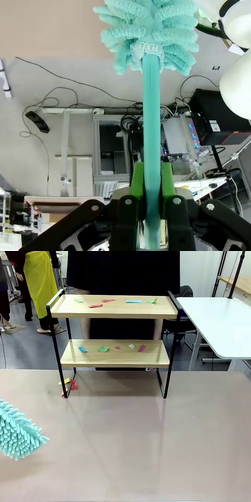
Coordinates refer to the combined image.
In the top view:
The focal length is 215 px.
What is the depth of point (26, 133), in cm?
216.3
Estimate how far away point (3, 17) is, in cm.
36.1
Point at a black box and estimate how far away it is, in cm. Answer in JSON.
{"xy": [218, 120], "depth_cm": 179.2}
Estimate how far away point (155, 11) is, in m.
0.125
